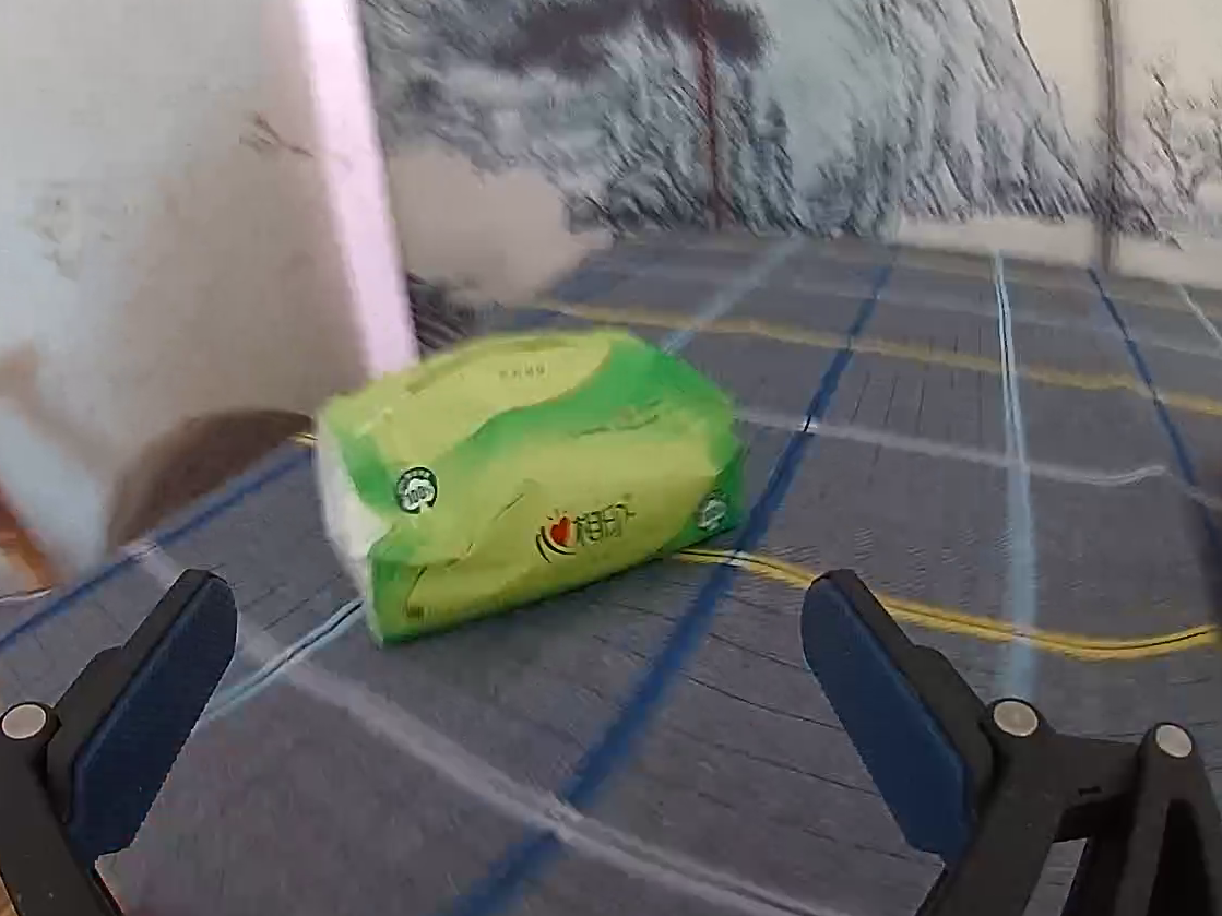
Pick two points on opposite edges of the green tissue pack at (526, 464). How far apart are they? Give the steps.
Real span ≈ 14.0 cm
Opposite edges: (326, 526), (731, 401)
Span in the image = √((731 - 326)² + (526 - 401)²) = 424 px
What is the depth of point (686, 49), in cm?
70.0
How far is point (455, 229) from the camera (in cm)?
95.4
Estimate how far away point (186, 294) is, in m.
0.812
